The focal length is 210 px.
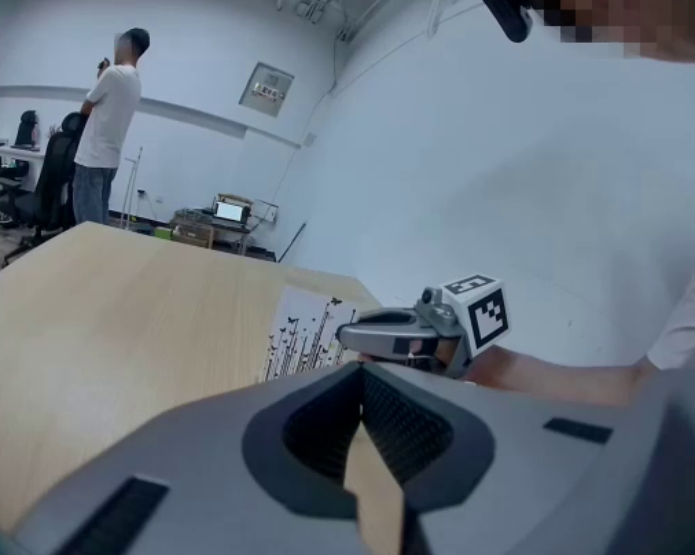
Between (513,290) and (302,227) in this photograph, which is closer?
(513,290)

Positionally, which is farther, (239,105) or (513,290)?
(239,105)

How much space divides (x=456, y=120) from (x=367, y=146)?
1.951 ft

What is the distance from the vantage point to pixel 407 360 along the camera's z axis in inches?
8.33

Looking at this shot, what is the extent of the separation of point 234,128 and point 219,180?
25.11 inches

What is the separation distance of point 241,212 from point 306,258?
1.17 meters

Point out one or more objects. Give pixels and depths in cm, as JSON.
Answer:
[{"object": "card", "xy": [306, 329], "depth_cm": 22.3}]

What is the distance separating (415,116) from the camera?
727 mm

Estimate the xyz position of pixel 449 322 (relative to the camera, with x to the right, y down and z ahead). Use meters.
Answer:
(0.108, 0.049, 0.205)

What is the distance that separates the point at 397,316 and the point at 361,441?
198 mm

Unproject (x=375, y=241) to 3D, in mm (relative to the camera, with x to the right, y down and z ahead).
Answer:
(120, -155, 870)

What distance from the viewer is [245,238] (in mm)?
2083

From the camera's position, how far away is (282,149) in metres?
2.14

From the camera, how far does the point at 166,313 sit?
0.32m

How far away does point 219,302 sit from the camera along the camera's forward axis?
419 mm

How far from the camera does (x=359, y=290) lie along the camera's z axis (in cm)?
81.7

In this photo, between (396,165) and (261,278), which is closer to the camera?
(261,278)

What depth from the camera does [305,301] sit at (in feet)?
0.71
